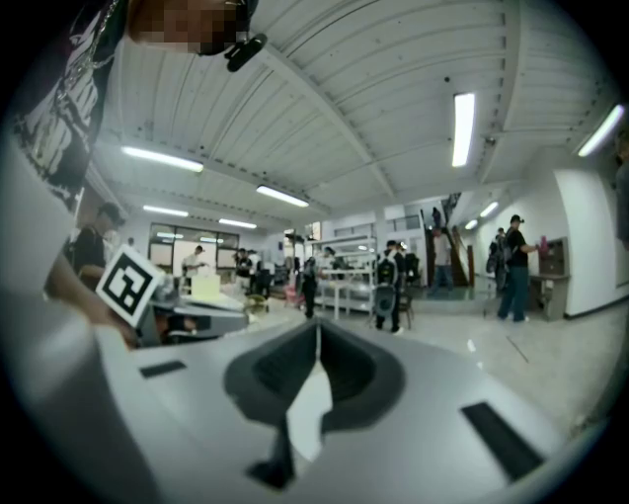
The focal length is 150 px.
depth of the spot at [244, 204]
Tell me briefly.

The spot at [244, 204] is at a depth of 383.1cm.

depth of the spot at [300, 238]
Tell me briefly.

The spot at [300, 238] is at a depth of 529.3cm.

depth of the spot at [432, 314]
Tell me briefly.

The spot at [432, 314] is at a depth of 241.4cm.

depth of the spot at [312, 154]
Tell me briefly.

The spot at [312, 154] is at a depth of 205.9cm.

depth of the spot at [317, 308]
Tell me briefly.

The spot at [317, 308] is at a depth of 363.2cm.

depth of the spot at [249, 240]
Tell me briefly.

The spot at [249, 240] is at a depth of 487.8cm.

